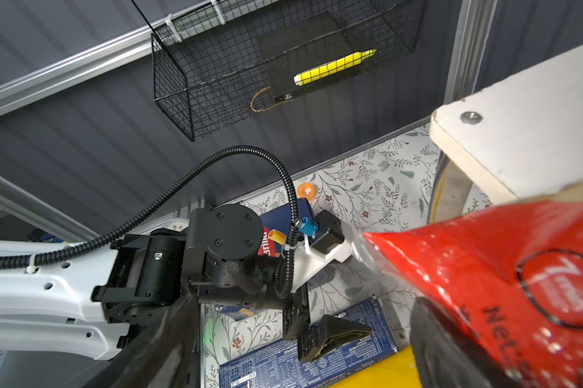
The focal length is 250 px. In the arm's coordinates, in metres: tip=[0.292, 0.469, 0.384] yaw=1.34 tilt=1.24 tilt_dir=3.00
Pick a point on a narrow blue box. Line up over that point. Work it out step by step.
Narrow blue box: pixel (269, 373)
Going straight down, the gripper lands at: (318, 328)
Error right in the image ≈ -0.136 m
Error up in the image ≈ 0.025 m, after correcting for the viewing angle (in raw pixels, the point is below the landing spot)
Image right, in the arm's axes = (cos(yaw), sin(yaw)) = (cos(1.34), sin(1.34)) = (0.229, 0.973)
Image up, in the arm's axes = (-sin(yaw), cos(yaw)) = (-0.973, 0.229)
Move = error right * image right + error up * image up = -0.136 * (0.229, 0.973) + 0.025 * (-0.973, 0.229) = (-0.055, -0.127) m
Target = tip + move = (0.292, 0.469) + (-0.055, -0.127) = (0.237, 0.342) m
Distance to move = sqrt((-0.055)^2 + (-0.127)^2) = 0.138 m
Lined up to begin with (within 0.02 m)? 0.138 >= 0.02, so no
